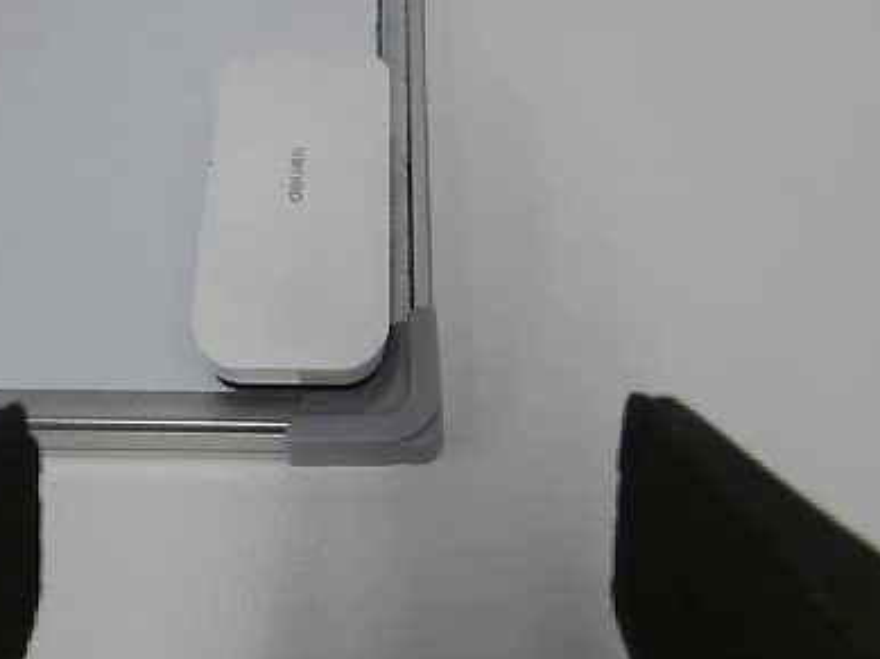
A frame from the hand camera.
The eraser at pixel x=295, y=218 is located 23cm from the end effector's fingertips.
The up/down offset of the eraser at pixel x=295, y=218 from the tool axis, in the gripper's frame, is 7cm down.
